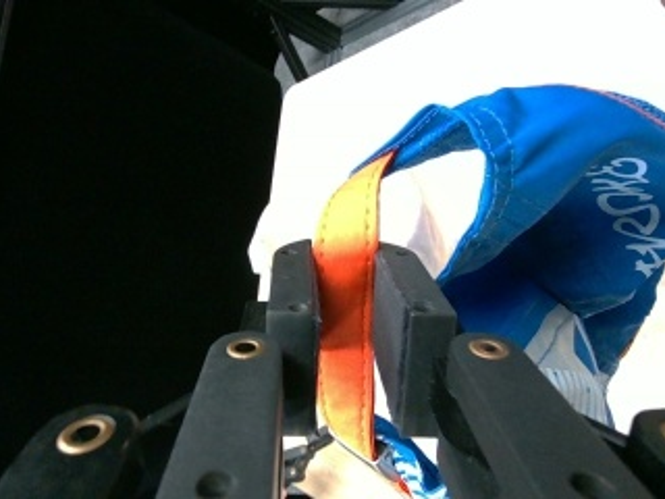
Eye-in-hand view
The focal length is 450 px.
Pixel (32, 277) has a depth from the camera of 41in.
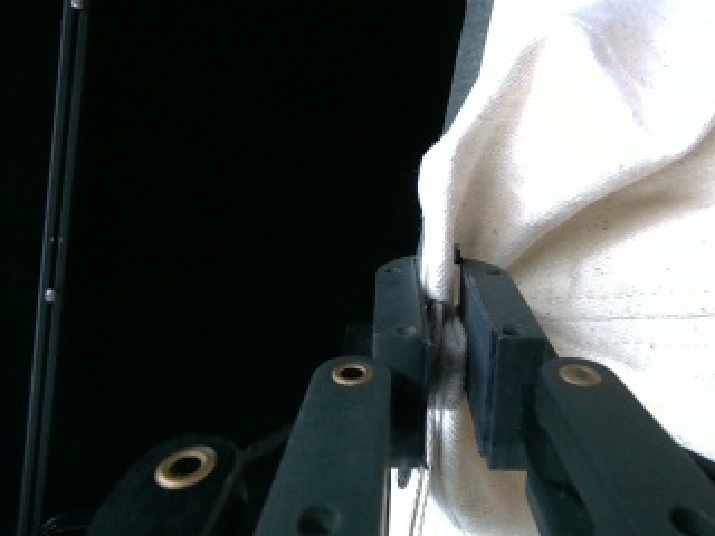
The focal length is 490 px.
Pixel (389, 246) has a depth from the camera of 50in.
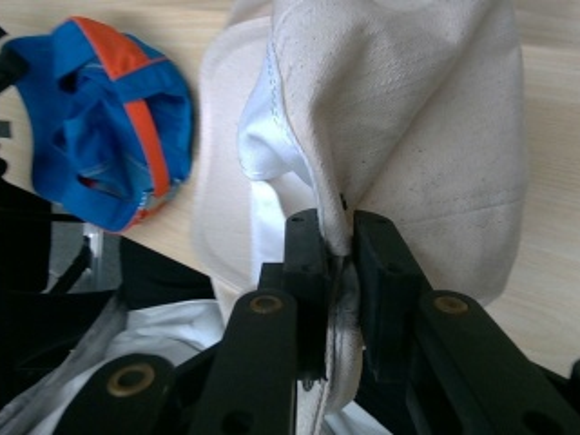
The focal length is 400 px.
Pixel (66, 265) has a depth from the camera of 61in.
